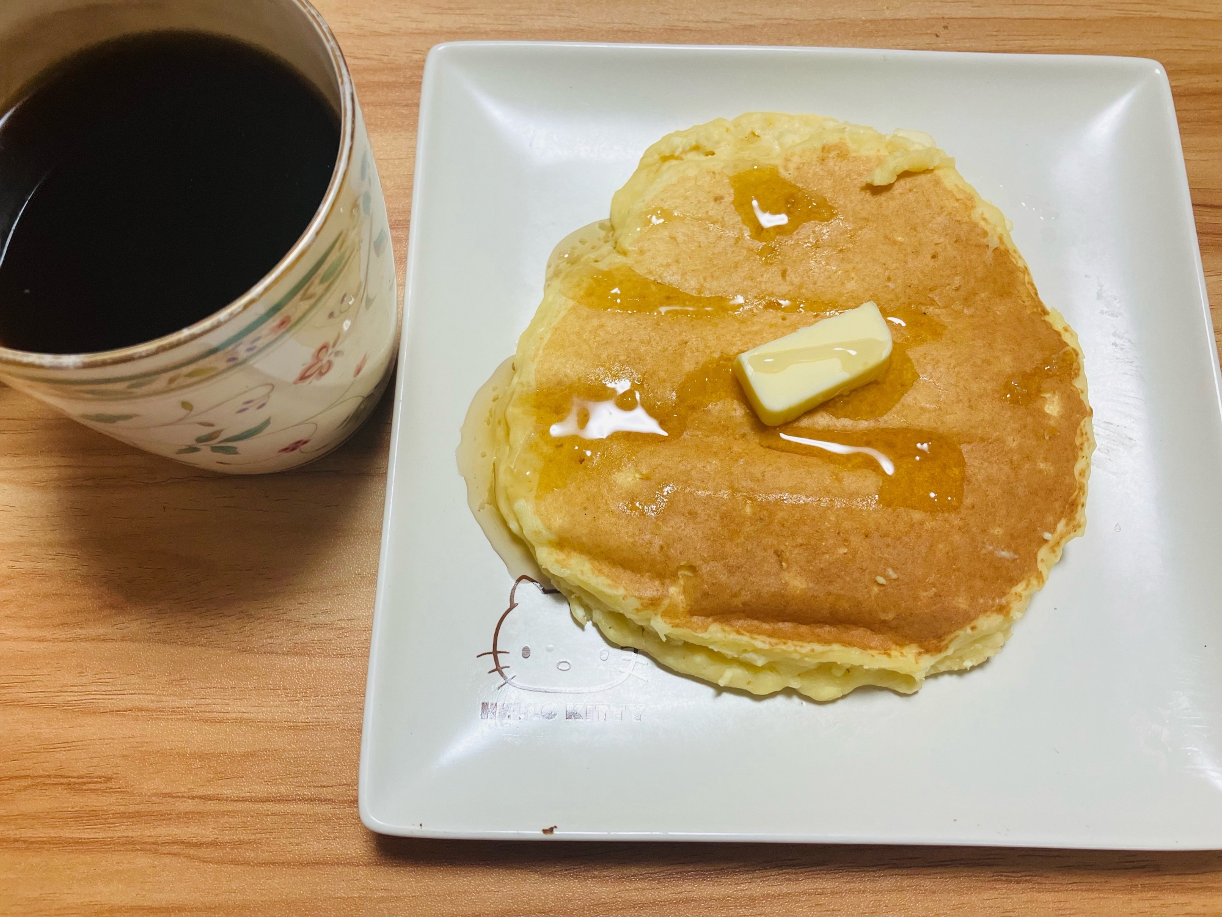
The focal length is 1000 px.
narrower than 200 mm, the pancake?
yes
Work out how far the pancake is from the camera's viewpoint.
About 247 mm from the camera.
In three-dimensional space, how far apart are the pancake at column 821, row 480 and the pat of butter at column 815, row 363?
29 mm or so.
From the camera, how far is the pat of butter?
Estimated at 246 mm.
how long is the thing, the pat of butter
Estimated 39 mm.
